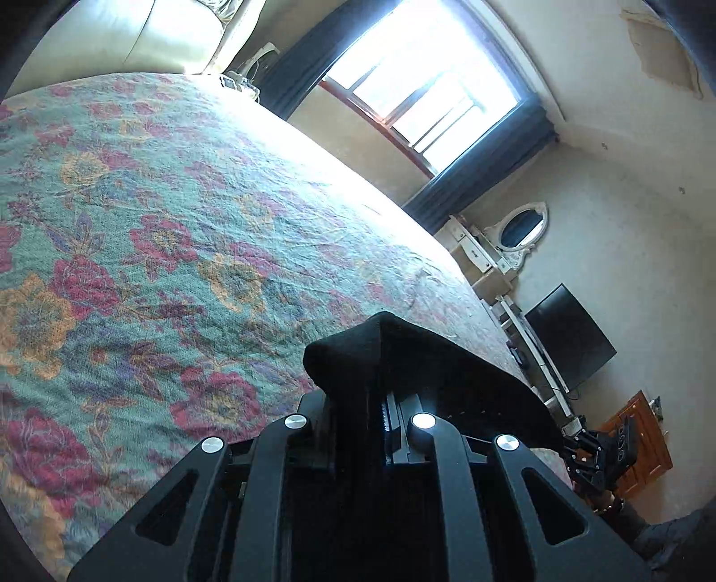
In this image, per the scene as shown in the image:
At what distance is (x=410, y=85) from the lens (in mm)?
2389

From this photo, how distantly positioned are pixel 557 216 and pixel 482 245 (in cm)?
101.2

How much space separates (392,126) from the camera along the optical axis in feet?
8.950

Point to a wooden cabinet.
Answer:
(653, 443)

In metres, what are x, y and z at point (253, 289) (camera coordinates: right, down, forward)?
(-0.110, -0.010, 0.274)

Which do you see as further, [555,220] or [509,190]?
[509,190]

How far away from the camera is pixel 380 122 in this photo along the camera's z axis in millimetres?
2620

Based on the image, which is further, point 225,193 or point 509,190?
point 509,190

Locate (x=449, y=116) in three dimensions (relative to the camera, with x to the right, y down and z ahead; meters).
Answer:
(1.095, -2.211, 2.657)

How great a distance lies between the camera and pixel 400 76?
230.7 centimetres

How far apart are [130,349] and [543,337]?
2495 mm

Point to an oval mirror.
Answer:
[519,228]

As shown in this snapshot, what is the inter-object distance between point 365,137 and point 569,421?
3341 mm

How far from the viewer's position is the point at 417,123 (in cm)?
272.0

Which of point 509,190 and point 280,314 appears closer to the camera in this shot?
point 280,314

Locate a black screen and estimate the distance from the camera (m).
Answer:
(568, 336), 1.722 m

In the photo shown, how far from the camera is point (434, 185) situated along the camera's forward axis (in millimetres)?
2989

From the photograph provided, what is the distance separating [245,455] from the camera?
0.227ft

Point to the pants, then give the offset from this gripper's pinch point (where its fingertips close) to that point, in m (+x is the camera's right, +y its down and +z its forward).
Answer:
(403, 358), offset (0.022, -0.006, -0.002)

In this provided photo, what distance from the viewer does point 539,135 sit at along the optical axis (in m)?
2.542

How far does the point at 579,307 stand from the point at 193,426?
2517 mm
